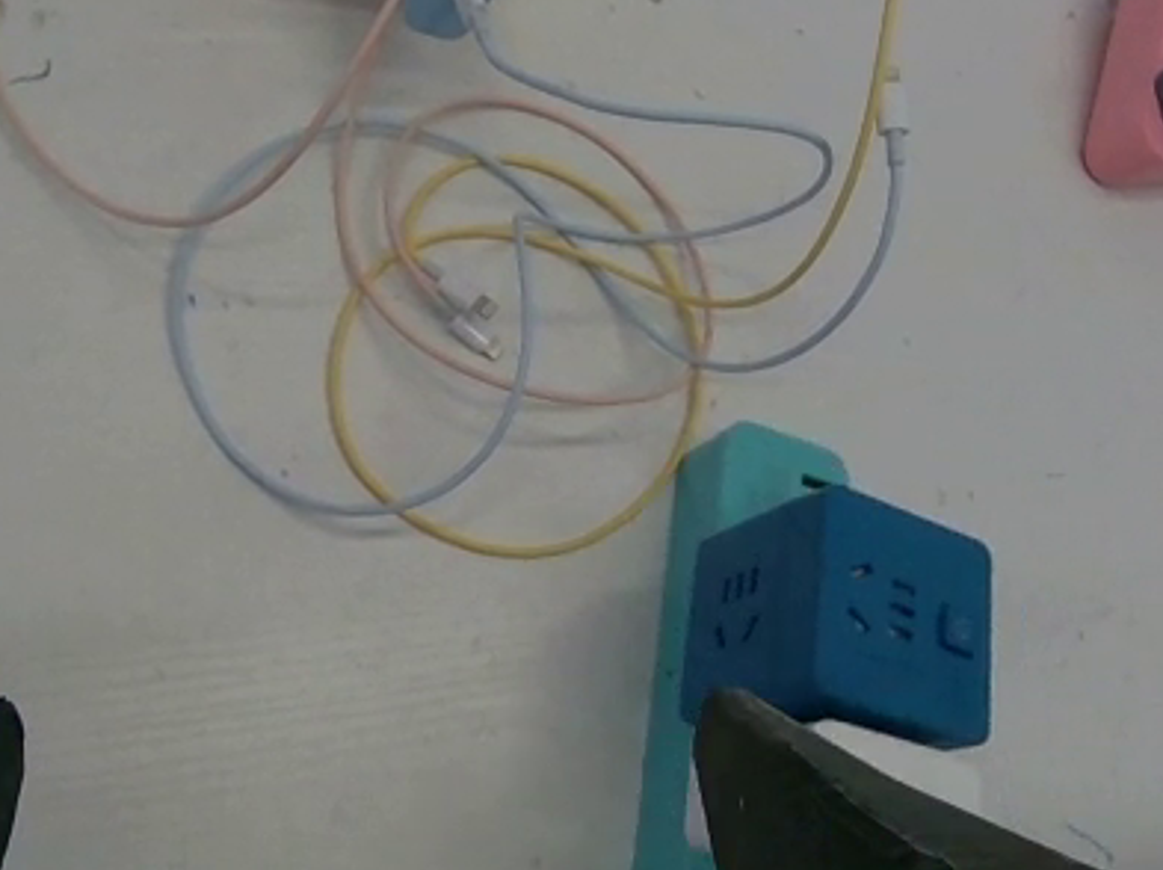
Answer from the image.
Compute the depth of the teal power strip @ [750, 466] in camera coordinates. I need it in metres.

around 0.365 metres

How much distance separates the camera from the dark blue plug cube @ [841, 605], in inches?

around 11.4 inches

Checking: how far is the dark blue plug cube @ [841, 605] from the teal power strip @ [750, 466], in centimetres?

around 8.5 centimetres

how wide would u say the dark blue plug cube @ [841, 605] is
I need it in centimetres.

around 8.0 centimetres

